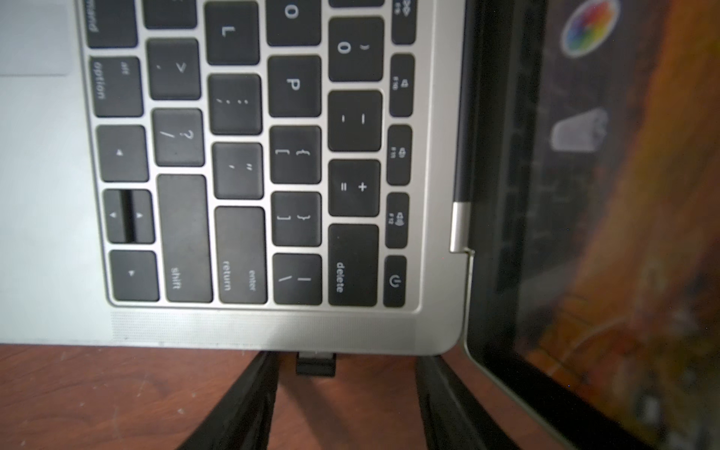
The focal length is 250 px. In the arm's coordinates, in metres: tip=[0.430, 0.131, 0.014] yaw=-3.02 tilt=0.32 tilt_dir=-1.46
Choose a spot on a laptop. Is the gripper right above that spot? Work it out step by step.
Laptop: at (272, 327)
Where the gripper would land: (349, 361)
Offset right in the image ≈ -0.025 m
Offset up in the image ≈ 0.020 m
Image right, in the arm's axes = (cos(yaw), sin(yaw)) = (cos(-3.02), sin(-3.02)) = (-0.993, -0.121)
Image up, in the arm's axes = (-sin(yaw), cos(yaw)) = (0.121, -0.993)
Move = offset right * image right + offset up * image up = -0.025 * (-0.993, -0.121) + 0.020 * (0.121, -0.993) = (0.027, -0.017) m
Goal = tip + move = (0.430, 0.131) + (0.027, -0.017) = (0.457, 0.114) m
Distance to move = sqrt(0.027^2 + (-0.017)^2) = 0.032 m
Lined up (within 0.02 m)? 0.032 >= 0.02, so no
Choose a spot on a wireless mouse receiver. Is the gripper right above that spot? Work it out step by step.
Wireless mouse receiver: at (315, 363)
Where the gripper would land: (349, 361)
Offset right in the image ≈ -0.011 m
Offset up in the image ≈ 0.005 m
Image right, in the arm's axes = (cos(yaw), sin(yaw)) = (cos(-3.02), sin(-3.02)) = (-0.993, -0.121)
Image up, in the arm's axes = (-sin(yaw), cos(yaw)) = (0.121, -0.993)
Move = offset right * image right + offset up * image up = -0.011 * (-0.993, -0.121) + 0.005 * (0.121, -0.993) = (0.012, -0.004) m
Goal = tip + move = (0.430, 0.131) + (0.012, -0.004) = (0.442, 0.127) m
Distance to move = sqrt(0.012^2 + (-0.004)^2) = 0.013 m
Lined up (within 0.02 m)? 0.013 < 0.02, so yes
